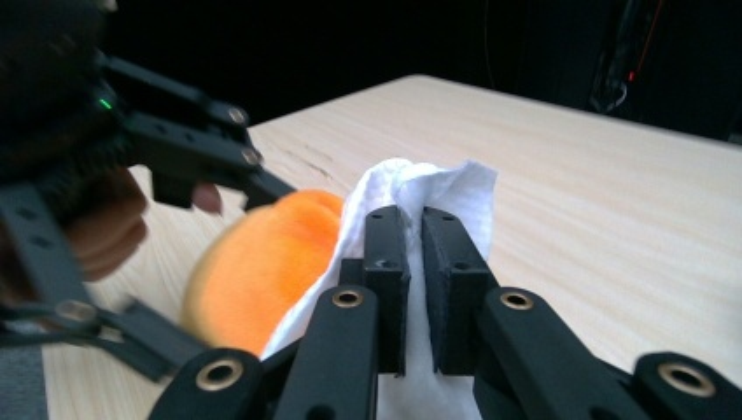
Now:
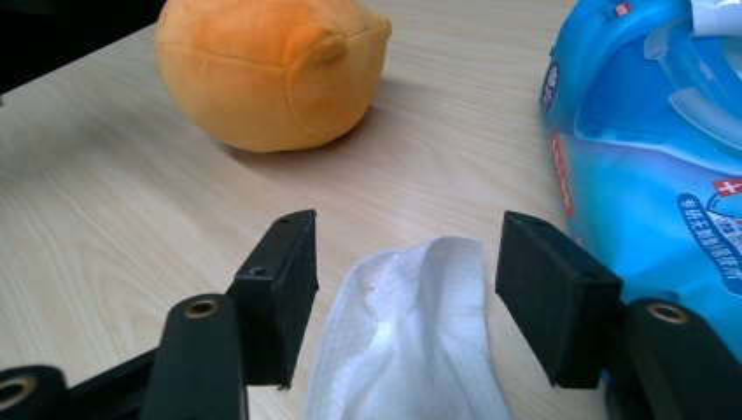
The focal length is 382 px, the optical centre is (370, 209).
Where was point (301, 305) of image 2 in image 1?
on the gripper
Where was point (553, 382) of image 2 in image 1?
on the gripper
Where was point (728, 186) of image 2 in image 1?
out of view
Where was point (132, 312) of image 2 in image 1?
out of view
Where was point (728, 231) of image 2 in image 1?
out of view
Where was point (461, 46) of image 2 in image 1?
[617, 222]
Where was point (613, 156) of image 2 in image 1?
out of view
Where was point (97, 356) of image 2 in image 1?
out of view
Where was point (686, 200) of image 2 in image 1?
out of view
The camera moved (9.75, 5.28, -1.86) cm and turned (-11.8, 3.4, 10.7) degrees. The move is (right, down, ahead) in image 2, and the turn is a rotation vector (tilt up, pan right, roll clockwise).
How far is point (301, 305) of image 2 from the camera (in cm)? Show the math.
In image 1: it moves with the camera, so can't triangulate
Estimated depth ≈ 8.8 cm
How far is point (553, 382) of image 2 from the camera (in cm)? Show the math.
In image 1: it moves with the camera, so can't triangulate
Estimated depth ≈ 7.5 cm
